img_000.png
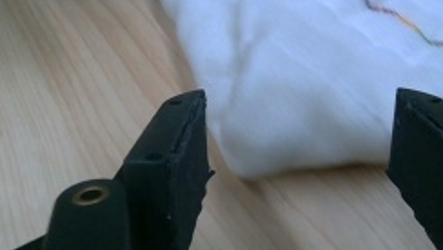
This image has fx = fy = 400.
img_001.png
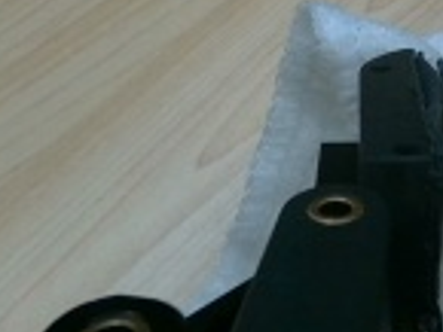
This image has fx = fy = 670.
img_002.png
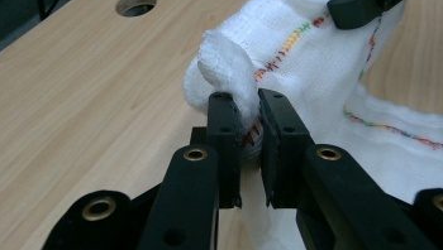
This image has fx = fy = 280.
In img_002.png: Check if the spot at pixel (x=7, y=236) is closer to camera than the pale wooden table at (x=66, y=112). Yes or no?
yes

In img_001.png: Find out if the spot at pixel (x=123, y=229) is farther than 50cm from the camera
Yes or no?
no

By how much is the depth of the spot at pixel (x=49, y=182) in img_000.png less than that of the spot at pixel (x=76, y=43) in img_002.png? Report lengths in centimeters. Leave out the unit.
14.0

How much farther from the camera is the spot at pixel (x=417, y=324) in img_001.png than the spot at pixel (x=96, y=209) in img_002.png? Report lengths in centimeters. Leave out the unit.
2.2

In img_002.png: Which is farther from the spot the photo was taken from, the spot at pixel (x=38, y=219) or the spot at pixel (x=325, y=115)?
spot at pixel (x=38, y=219)

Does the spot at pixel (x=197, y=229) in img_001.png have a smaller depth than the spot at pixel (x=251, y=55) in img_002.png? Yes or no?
no

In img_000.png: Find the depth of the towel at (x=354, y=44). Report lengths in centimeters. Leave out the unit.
15.3

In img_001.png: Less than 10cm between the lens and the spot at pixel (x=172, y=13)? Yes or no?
no

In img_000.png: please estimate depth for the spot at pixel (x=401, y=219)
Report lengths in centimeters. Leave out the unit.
14.6

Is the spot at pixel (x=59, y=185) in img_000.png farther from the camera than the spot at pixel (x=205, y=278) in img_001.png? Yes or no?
no

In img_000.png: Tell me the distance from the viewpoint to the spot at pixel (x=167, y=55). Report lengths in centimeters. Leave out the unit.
18.1

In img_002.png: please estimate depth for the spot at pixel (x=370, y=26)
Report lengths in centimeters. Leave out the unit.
12.9

